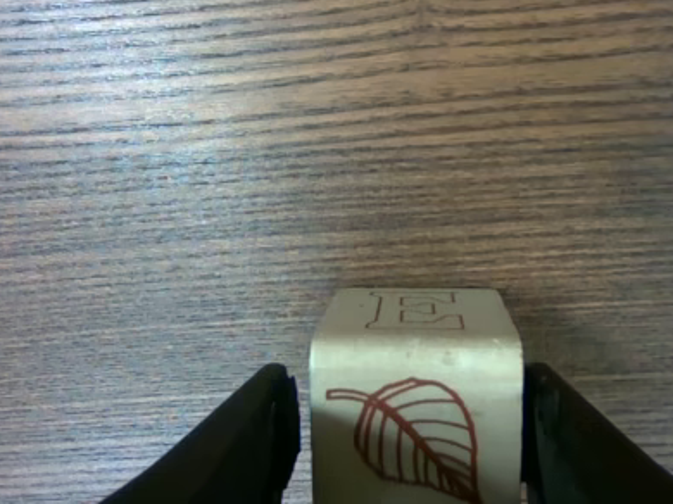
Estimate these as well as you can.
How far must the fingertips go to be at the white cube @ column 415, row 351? 2.0 cm
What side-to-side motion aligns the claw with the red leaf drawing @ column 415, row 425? Right by 0.2 cm
